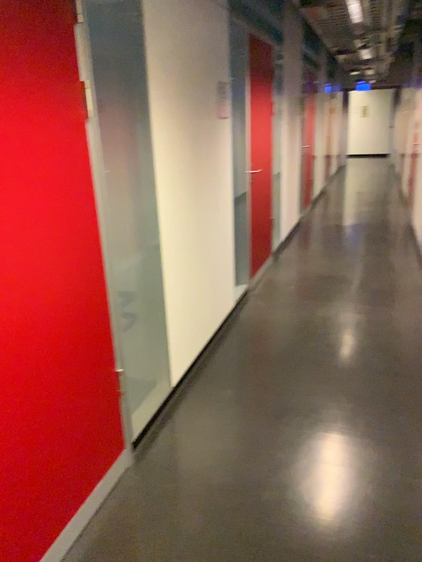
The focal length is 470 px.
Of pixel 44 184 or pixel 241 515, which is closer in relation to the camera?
pixel 44 184

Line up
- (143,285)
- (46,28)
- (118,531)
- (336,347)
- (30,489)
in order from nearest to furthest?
(46,28) → (30,489) → (118,531) → (143,285) → (336,347)

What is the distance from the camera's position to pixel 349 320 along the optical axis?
3518 millimetres

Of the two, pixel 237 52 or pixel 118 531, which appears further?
pixel 237 52

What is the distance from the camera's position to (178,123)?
251cm

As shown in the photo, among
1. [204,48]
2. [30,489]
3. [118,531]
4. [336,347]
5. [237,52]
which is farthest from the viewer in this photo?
[237,52]

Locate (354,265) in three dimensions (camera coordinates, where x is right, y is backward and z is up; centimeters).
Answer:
(147, -477, 9)

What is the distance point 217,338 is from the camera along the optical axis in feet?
10.9

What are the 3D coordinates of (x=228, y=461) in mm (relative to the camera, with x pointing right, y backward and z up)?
(84, -2125, -849)

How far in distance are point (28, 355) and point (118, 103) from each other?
1156 mm

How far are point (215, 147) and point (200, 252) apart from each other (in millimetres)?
769

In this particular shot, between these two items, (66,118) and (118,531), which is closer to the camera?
(66,118)

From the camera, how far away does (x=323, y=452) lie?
2154 mm

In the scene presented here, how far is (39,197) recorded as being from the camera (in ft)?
4.85

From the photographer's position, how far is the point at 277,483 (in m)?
1.98

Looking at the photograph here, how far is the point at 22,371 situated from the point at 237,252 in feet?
9.07

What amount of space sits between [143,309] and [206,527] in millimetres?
1023

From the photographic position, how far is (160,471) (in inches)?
81.7

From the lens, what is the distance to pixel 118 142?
6.82 feet

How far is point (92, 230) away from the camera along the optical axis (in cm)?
179

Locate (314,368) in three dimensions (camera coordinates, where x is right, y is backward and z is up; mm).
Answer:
(641, -2871, -579)

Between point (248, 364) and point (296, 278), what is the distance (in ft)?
5.64

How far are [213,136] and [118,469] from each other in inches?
83.8
